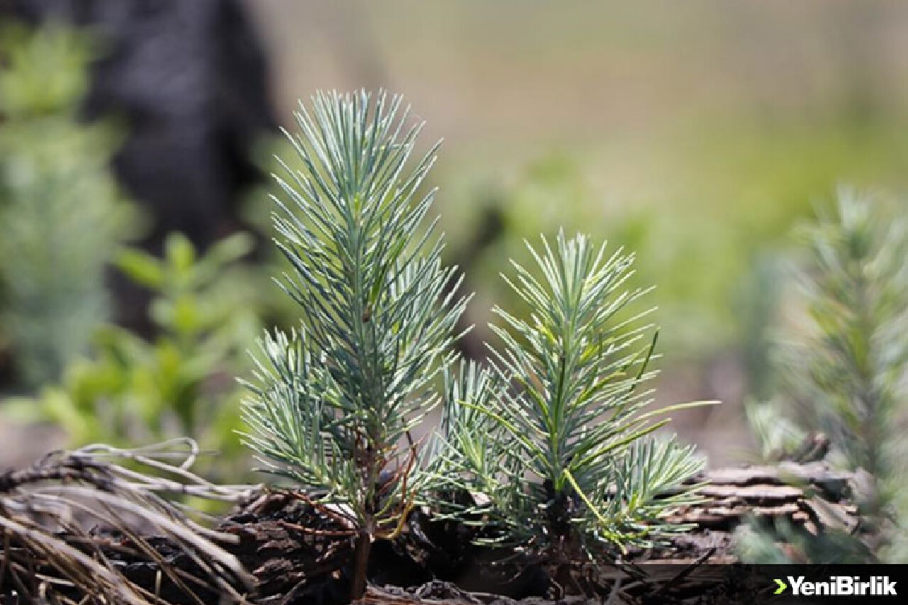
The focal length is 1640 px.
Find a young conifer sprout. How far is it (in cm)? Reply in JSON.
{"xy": [357, 318], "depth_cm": 50.1}
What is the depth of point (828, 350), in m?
0.589
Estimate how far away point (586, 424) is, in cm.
51.1
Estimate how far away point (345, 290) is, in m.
0.501
